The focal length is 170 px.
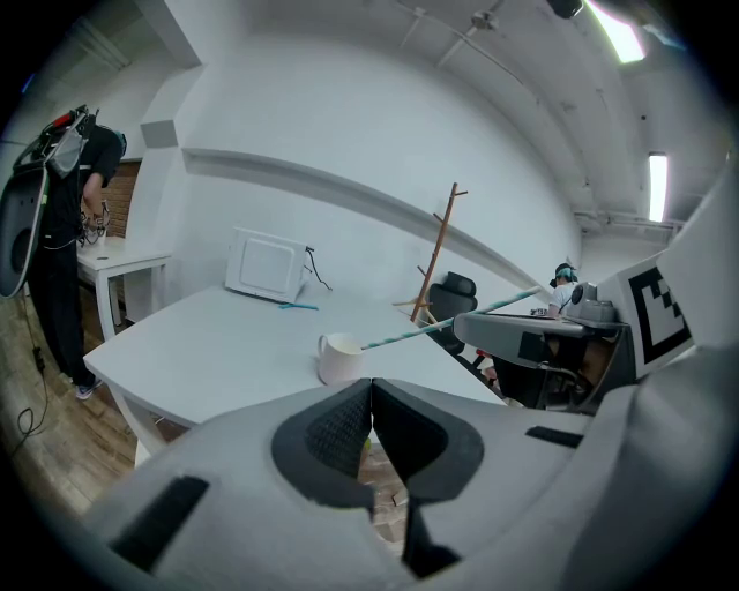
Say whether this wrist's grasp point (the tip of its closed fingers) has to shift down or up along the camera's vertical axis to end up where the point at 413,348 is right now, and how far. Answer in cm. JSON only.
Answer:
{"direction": "down", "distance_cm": 14.8}

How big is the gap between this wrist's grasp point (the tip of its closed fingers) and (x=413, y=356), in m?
0.507

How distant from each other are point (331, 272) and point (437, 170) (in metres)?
1.102

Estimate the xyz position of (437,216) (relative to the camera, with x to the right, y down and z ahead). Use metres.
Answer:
(0.449, -0.528, 1.068)

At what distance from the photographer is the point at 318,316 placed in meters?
0.653

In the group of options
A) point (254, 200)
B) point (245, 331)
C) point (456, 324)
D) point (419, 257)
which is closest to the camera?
point (456, 324)

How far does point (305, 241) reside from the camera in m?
1.121

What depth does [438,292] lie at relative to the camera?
1.423 metres

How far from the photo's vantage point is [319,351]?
38.2 cm

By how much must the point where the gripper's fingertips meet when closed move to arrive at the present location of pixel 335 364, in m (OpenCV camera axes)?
(-0.073, 0.077, 0.201)

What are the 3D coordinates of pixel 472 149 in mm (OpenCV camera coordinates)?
(883, -1254, 1107)

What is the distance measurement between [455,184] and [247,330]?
4.609 ft

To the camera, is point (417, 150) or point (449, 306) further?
point (449, 306)

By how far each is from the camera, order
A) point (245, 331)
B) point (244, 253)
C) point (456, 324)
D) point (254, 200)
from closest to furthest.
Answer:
point (456, 324)
point (245, 331)
point (244, 253)
point (254, 200)

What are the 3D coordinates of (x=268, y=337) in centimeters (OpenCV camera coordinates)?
(-26.8, 11.3, 41.5)

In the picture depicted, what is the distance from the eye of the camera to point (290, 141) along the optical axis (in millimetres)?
816

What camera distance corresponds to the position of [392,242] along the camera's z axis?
1.272 meters

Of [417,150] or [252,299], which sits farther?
[417,150]

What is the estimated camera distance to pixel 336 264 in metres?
1.211

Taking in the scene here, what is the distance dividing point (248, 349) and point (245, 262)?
37.8cm

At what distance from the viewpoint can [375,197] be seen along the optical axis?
116.4 cm

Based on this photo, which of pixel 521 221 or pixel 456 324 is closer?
pixel 456 324

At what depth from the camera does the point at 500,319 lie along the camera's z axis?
11.0 centimetres

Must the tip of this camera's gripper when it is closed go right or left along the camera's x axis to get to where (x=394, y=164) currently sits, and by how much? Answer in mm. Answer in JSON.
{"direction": "right", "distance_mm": 157}

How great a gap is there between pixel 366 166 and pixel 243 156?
2.706 feet

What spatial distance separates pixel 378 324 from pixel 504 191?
1.755 m

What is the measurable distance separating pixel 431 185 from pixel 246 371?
4.716 feet
